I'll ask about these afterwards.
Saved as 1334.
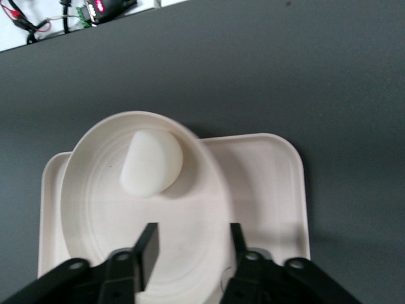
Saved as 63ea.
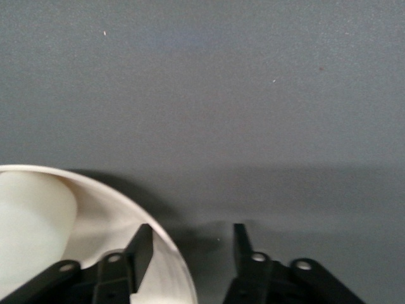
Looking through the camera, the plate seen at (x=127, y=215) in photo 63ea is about 158 millimetres away.
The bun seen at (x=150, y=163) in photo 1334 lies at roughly 212 millimetres from the camera.
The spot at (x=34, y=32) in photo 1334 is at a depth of 385 millimetres.
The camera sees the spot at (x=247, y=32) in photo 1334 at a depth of 248 millimetres.
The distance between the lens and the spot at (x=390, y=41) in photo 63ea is 158 millimetres.
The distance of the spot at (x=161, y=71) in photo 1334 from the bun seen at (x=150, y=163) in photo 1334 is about 120 millimetres.
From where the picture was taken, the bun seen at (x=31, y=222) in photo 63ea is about 133 millimetres away.
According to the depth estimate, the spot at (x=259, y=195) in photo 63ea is 171 millimetres from the camera.
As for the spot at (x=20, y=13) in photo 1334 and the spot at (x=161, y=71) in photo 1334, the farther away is the spot at (x=20, y=13) in photo 1334.
